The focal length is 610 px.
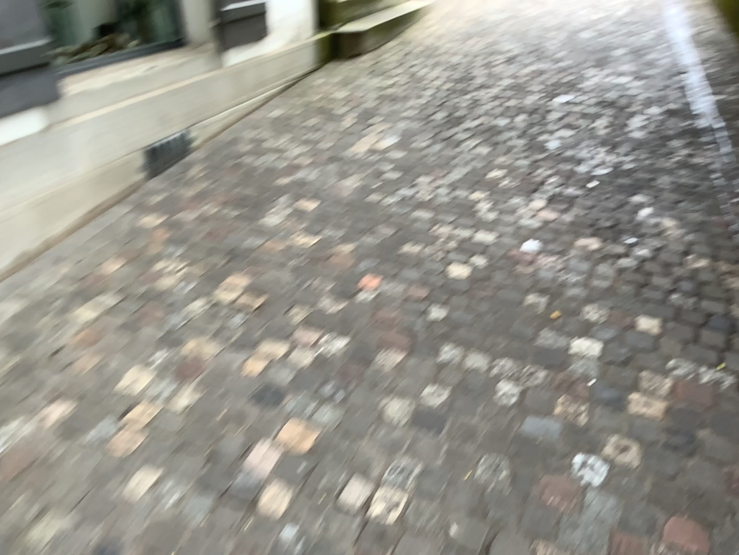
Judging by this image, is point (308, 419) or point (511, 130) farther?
point (511, 130)

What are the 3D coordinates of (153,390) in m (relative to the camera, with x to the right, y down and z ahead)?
(-0.65, 0.35, 1.89)

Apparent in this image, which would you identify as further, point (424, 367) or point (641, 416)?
point (424, 367)

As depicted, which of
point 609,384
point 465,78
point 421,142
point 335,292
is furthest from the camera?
point 465,78

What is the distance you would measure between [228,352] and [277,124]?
87.6 inches

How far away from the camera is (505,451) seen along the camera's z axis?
169cm

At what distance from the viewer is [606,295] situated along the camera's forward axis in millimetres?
2305

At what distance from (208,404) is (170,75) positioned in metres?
2.11

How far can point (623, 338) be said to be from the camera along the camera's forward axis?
2.09 metres

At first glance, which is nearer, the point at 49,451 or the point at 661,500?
the point at 661,500

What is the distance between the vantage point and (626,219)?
110 inches

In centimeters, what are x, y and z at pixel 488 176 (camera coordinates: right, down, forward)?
(64, -52, 316)

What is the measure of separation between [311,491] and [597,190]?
2.18m

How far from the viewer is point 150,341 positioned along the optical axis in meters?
2.09

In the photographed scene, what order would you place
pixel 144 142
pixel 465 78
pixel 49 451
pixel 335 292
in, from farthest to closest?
pixel 465 78 → pixel 144 142 → pixel 335 292 → pixel 49 451

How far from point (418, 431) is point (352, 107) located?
2.90 meters

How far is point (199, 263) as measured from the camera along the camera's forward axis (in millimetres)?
2488

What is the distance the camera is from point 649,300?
228 centimetres

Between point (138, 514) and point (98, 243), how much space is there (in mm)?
1485

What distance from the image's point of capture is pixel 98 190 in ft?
9.37

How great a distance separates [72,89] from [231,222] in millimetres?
901

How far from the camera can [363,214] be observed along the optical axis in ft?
9.27

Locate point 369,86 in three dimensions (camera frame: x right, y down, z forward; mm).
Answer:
(47, -1433, 4590)
